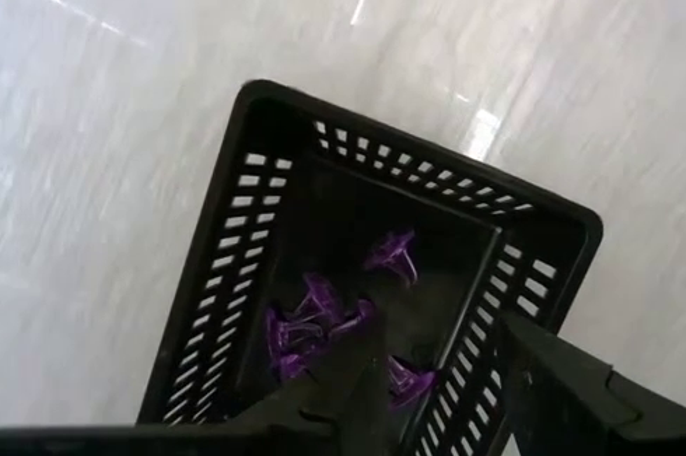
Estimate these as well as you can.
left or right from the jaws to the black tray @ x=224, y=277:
left
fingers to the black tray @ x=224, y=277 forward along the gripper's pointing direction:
0.043m
